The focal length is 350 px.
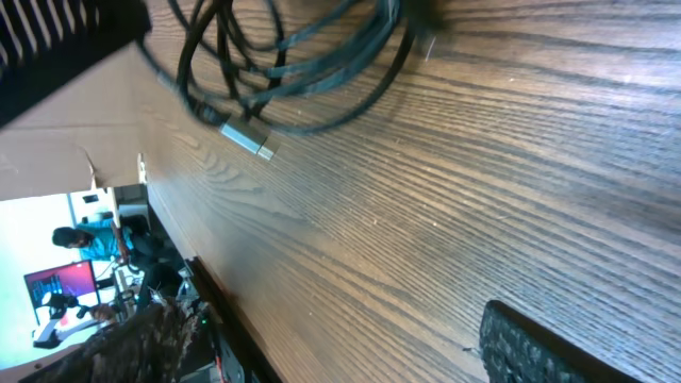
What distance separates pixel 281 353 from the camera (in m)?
0.350

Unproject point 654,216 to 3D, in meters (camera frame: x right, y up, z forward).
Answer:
(0.095, -0.008, 0.102)

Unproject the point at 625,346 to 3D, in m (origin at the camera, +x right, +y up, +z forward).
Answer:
(0.095, -0.052, 0.113)

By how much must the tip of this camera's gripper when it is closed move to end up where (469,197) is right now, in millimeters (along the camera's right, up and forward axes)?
(58, 32, 55)

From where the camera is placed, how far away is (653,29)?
0.314 feet

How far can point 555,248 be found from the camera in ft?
0.411

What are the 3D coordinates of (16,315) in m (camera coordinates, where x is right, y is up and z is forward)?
(-2.290, -0.896, 2.442)

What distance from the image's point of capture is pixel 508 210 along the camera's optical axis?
137 millimetres

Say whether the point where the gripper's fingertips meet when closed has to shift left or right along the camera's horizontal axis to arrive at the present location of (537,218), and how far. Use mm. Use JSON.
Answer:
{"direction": "right", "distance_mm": 75}

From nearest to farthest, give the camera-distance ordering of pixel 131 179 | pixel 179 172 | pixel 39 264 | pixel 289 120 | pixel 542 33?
pixel 542 33 → pixel 289 120 → pixel 179 172 → pixel 131 179 → pixel 39 264

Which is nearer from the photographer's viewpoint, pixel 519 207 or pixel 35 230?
pixel 519 207

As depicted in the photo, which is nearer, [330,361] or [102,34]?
[102,34]

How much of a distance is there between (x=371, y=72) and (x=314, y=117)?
6.1 cm

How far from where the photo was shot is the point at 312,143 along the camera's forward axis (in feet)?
0.792

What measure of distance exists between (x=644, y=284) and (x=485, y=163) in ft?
0.209

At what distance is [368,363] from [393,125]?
0.524 feet

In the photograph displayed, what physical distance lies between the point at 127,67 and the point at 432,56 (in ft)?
2.782

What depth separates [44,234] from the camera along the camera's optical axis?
279.3 cm

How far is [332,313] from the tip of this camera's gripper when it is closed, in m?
0.174

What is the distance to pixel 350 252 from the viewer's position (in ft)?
0.745

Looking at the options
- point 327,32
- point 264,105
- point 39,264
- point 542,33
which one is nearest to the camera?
point 542,33

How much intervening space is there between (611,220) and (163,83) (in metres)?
0.615

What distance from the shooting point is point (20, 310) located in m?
2.463

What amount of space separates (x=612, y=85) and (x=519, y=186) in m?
0.044

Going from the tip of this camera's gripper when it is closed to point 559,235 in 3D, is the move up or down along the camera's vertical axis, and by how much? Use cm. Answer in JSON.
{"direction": "up", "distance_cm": 1.8}

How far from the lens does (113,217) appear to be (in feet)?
10.361

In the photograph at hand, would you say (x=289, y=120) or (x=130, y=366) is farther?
(x=289, y=120)
